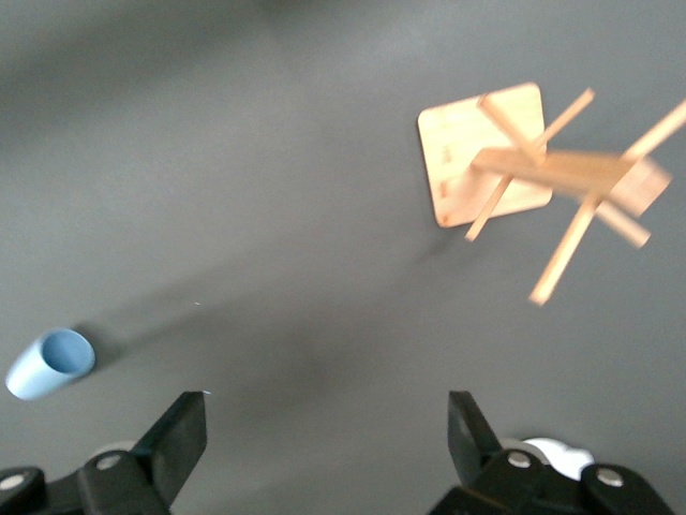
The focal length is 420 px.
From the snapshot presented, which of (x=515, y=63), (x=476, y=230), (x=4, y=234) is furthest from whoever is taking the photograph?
(x=4, y=234)

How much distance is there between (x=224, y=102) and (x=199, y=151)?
7.6 centimetres

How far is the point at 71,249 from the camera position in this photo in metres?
0.621

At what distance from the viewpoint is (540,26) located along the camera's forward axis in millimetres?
524

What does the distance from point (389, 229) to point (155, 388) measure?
464mm

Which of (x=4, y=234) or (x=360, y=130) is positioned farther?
(x=4, y=234)

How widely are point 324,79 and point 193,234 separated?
28.7 centimetres

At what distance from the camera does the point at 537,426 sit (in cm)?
68.4

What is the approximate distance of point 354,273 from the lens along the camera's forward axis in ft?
2.034

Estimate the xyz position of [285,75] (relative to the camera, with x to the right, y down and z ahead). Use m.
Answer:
(-0.080, -0.243, 0.547)

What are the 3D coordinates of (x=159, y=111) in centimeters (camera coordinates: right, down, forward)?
(-25.6, -20.2, 56.3)

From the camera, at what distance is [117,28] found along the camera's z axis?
1.758 feet

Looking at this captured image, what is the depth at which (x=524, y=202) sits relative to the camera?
1.889ft

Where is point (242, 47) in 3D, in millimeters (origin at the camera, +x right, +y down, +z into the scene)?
(-135, -276, 539)

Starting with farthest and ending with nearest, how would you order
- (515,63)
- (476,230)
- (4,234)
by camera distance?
(4,234)
(515,63)
(476,230)

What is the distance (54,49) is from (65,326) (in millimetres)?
405

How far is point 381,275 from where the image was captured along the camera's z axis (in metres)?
0.619

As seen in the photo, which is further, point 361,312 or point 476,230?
point 361,312

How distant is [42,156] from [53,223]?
9.8 cm

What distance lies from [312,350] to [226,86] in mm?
404

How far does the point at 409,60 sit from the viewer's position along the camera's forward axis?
0.538m

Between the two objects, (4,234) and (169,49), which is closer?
(169,49)

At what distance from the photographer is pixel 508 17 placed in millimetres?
522
